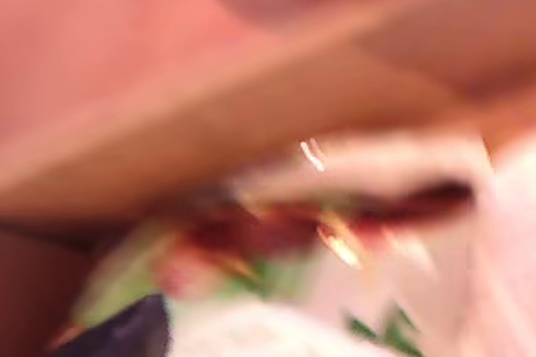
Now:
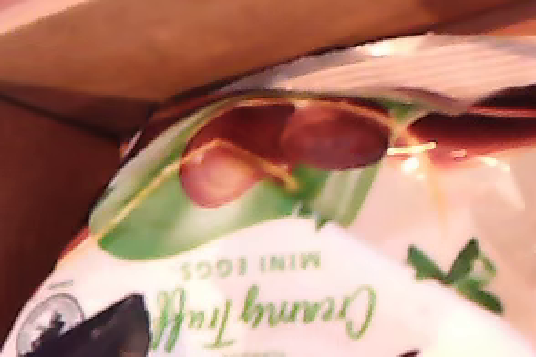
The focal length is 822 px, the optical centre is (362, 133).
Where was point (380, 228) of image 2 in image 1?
[322, 304]
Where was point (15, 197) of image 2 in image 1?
[15, 311]
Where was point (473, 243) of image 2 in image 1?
[398, 309]
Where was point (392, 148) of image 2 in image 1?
[329, 239]
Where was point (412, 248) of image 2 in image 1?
[350, 318]
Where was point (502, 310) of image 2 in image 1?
out of view
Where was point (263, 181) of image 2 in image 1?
[224, 274]
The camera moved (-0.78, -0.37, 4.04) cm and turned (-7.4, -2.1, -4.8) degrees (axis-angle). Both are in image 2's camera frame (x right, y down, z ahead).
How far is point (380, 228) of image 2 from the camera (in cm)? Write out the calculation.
Same point in image 1: (322, 304)
Lens distortion: small
Corrected for the turn = (322, 304) rotated by (7.4, 2.1, 4.8) degrees = (343, 193)
Shift in x = 343 - 380 = -37 px
Pixels from centre = 343 - 362 = -19 px
Depth = (focal length · move right - pixels from centre · move ahead) / shift = (822 · (-0.78) - (-19) · 4.04) / (-37) = (-641.16 - (-76.76)) / (-37) = -564.4 / (-37) = 15.3 cm
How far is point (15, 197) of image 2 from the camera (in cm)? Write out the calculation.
Same point in image 1: (15, 311)
Lens distortion: small
Corrected for the turn = (15, 311) rotated by (7.4, 2.1, 4.8) degrees = (47, 173)
Shift in x = 47 - 15 = 32 px
Pixels from centre = 47 - 362 = -315 px
Depth = (focal length · move right - pixels from centre · move ahead) / shift = (822 · (-0.78) - (-315) · 4.04) / 32 = (-641.16 - (-1272.6)) / 32 = 631.44 / 32 = 19.7 cm
